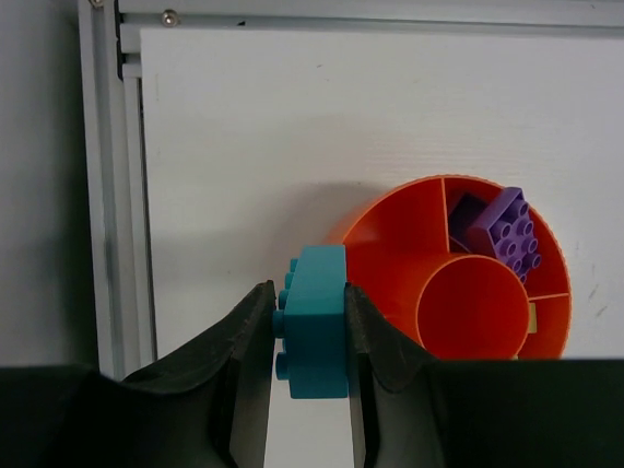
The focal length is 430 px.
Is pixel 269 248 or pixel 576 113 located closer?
pixel 269 248

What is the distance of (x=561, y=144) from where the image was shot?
34.6 cm

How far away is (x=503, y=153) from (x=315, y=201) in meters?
0.159

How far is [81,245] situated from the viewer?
35.7 centimetres

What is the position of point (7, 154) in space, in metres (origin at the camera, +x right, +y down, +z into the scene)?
(-0.202, -0.053, 0.291)

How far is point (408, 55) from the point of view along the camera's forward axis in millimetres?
332

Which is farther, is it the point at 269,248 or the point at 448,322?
the point at 269,248

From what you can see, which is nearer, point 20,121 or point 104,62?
point 20,121

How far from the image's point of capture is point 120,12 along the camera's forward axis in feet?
1.065

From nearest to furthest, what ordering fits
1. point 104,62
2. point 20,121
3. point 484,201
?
1. point 484,201
2. point 20,121
3. point 104,62

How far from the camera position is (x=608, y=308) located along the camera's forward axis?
1.147ft

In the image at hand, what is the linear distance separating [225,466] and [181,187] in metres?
0.262

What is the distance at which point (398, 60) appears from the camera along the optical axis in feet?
1.086

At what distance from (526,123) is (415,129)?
9.5 centimetres

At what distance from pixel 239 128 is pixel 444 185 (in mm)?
158

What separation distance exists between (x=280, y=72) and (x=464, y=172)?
16.2 centimetres

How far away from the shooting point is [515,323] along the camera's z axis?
220mm

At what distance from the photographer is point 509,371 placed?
0.033 metres

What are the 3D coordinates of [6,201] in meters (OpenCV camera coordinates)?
(-0.201, -0.021, 0.288)

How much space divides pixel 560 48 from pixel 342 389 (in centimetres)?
35.4

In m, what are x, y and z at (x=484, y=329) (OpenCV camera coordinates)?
(0.098, 0.054, 0.238)

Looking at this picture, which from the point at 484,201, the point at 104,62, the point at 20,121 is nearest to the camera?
the point at 484,201

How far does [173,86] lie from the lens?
0.311 meters
